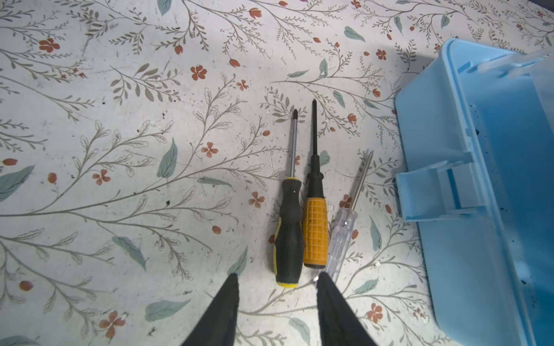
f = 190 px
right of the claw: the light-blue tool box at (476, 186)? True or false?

true

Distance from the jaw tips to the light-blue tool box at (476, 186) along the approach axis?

about 6.5 cm

